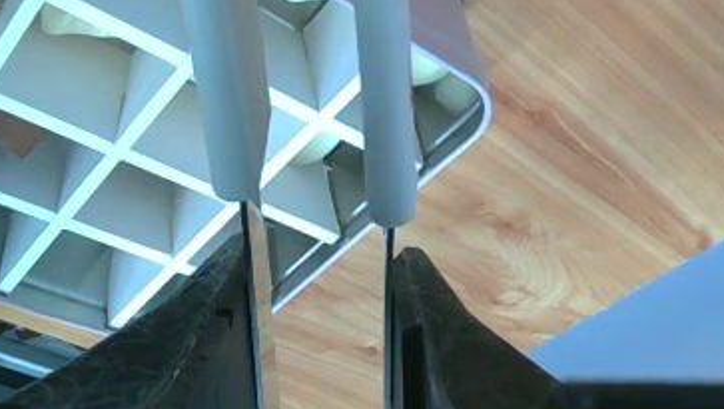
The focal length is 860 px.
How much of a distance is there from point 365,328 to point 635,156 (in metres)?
0.171

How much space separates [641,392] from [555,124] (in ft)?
1.101

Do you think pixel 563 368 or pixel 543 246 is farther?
pixel 563 368

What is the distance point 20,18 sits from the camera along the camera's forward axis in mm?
230

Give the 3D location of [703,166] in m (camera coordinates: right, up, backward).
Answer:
(0.156, 0.018, -0.391)

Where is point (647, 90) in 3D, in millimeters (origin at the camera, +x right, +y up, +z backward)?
(118, 47, -350)

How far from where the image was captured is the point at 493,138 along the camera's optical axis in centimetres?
36.4

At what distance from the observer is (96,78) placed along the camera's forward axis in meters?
0.261

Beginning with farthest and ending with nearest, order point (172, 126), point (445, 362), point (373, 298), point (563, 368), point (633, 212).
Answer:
point (563, 368)
point (373, 298)
point (633, 212)
point (172, 126)
point (445, 362)

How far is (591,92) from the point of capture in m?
0.348

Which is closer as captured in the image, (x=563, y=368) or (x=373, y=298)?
(x=373, y=298)

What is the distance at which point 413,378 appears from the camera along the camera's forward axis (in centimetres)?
9.1

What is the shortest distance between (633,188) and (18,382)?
335mm

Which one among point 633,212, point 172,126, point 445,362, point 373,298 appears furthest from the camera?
point 373,298

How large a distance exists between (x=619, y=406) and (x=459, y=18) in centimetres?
26.9

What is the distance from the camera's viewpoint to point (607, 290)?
0.462 meters

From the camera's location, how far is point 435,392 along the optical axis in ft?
0.264

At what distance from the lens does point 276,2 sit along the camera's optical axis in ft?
0.910

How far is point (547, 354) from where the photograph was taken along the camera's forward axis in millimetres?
517

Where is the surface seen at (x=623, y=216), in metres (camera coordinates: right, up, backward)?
(0.126, -0.005, -0.414)

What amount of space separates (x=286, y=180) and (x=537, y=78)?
109mm

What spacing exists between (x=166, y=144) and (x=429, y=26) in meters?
0.093

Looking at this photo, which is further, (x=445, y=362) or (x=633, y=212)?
(x=633, y=212)
